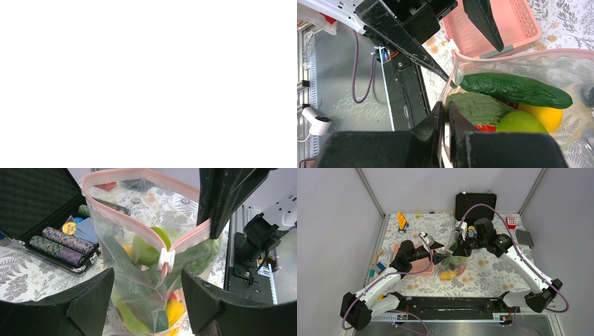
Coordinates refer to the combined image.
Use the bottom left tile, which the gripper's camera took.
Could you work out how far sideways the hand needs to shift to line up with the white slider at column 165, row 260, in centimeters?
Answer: 1.4 cm to the right
